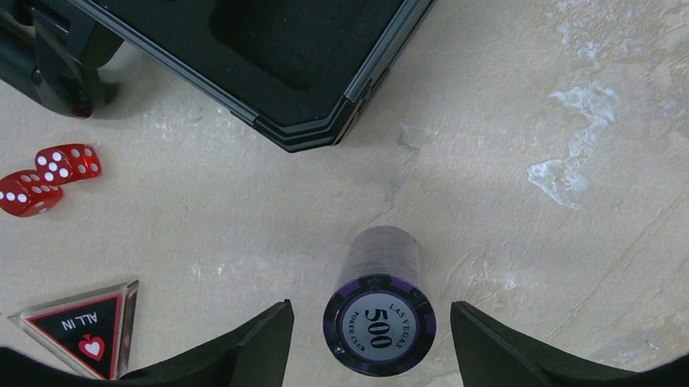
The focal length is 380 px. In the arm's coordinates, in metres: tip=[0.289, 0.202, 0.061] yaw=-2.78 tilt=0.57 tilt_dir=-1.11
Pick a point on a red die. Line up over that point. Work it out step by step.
Red die: pixel (68, 162)
Going straight down, the gripper lands at: (371, 306)
Error right in the picture: about -0.142 m
Error up in the picture: about 0.054 m
Picture right, in the arm's axes = (cos(yaw), sin(yaw)) = (cos(-2.78), sin(-2.78)) = (-0.935, -0.354)
Picture up, in the arm's axes = (-sin(yaw), cos(yaw)) = (0.354, -0.935)
Move = error right * picture right + error up * picture up = -0.142 * (-0.935, -0.354) + 0.054 * (0.354, -0.935) = (0.152, 0.000) m
Goal = tip + move = (0.289, 0.202) + (0.152, 0.000) = (0.441, 0.202) m
Length of the move = sqrt(0.152^2 + 0.000^2) = 0.152 m
Already lined up (within 0.02 m)? 0.152 >= 0.02, so no
